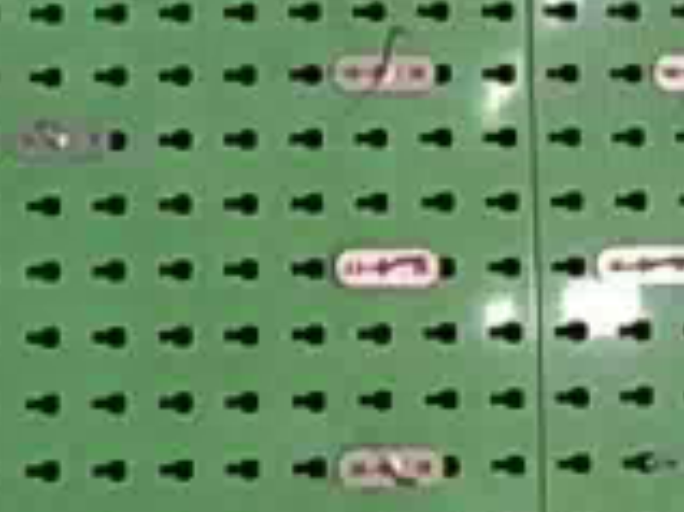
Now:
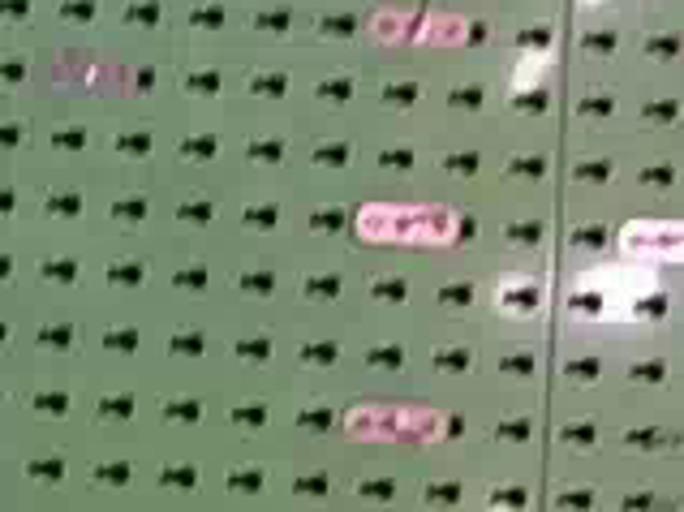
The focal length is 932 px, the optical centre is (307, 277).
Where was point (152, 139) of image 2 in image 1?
[128, 200]
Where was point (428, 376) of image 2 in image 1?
[419, 417]
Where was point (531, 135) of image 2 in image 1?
[503, 170]
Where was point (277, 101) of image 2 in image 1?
[250, 154]
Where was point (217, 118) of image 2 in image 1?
[191, 174]
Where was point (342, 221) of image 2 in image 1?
[322, 268]
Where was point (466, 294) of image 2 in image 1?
[451, 332]
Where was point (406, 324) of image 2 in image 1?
[394, 367]
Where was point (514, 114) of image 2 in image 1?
[484, 150]
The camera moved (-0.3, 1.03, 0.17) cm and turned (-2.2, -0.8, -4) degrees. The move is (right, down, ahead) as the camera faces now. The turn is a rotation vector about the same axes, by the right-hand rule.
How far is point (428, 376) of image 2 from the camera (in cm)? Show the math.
Match in image 1: (419, 417)
Lens distortion: small
Corrected for the turn = (419, 417) rotated by (2.2, 0.8, 4) degrees = (423, 389)
Disparity in y = 389 - 376 = 13 px
Pixels from centre = 389 - 277 = 112 px
Depth = (focal length * move down - pixels from centre * move ahead) / disparity = (932 * 1.03 - 112 * 0.17) / 13 = (959.96 - 19.04) / 13 = 940.92 / 13 = 72.4 cm
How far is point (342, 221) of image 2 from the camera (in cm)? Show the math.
Match in image 1: (322, 268)
Lens distortion: small
Corrected for the turn = (322, 268) rotated by (2.2, 0.8, 4) degrees = (337, 234)
Disparity in y = 234 - 221 = 13 px
Pixels from centre = 234 - 277 = -43 px
Depth = (focal length * move down - pixels from centre * move ahead) / disparity = (932 * 1.03 - (-43) * 0.17) / 13 = (959.96 - (-7.31)) / 13 = 967.27 / 13 = 74.4 cm
